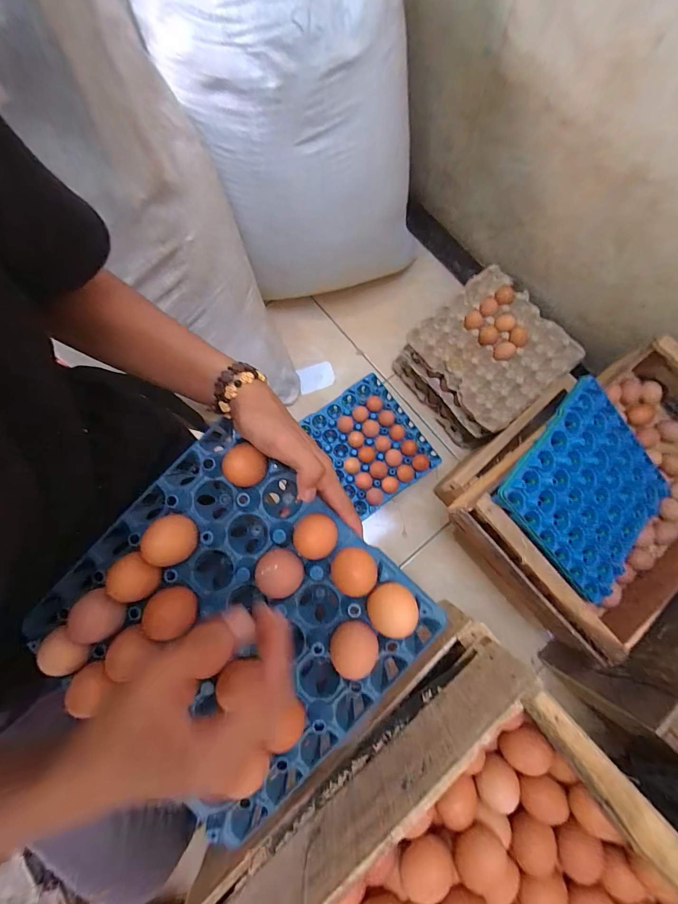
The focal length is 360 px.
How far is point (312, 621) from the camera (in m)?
0.291
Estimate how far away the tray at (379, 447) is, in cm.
89.8
